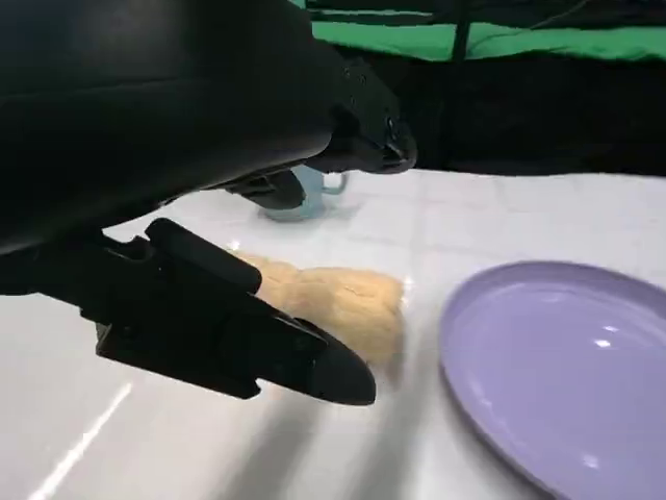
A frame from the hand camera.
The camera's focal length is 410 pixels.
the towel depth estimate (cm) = 25.4
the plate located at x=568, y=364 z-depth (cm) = 26.6
